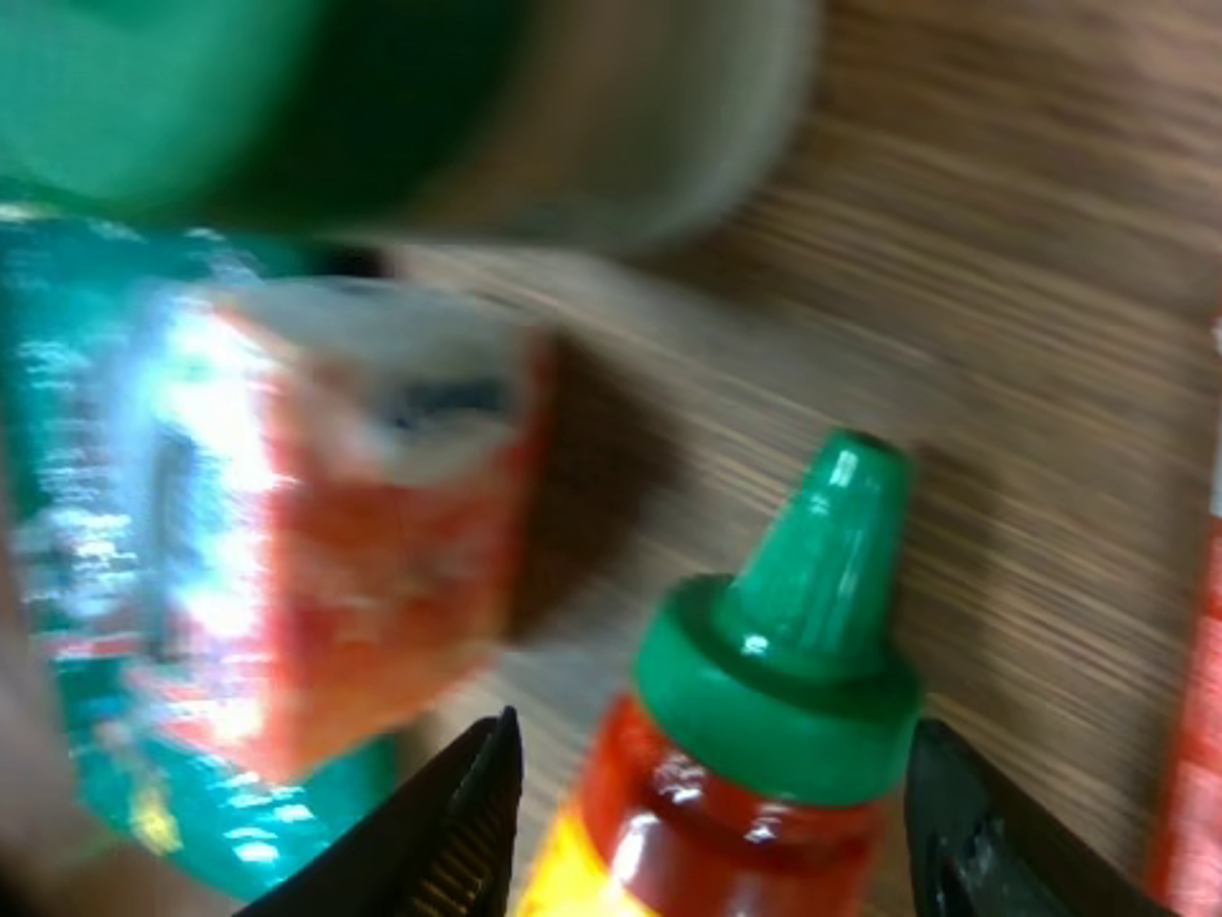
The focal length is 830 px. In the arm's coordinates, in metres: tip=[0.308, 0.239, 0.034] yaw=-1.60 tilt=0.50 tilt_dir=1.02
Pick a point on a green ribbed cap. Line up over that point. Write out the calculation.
Green ribbed cap: at (775, 676)
Spot straight below the gripper: (740, 726)
Error right in the image ≈ 0.002 m
Error up in the image ≈ 0.005 m
Image right, in the arm's axes = (cos(yaw), sin(yaw)) = (cos(-1.60), sin(-1.60)) = (-0.029, -1.000)
Image up, in the arm's axes = (-sin(yaw), cos(yaw)) = (1.000, -0.029)
Move = error right · image right + error up · image up = 0.002 · (-0.029, -1.000) + 0.005 · (1.000, -0.029) = (0.005, -0.002) m
Goal = tip + move = (0.308, 0.239) + (0.005, -0.002) = (0.313, 0.237) m
Length of the move = √(0.005² + (-0.002)²) = 0.005 m
Lined up already (within 0.02 m)? 0.005 < 0.02, so yes
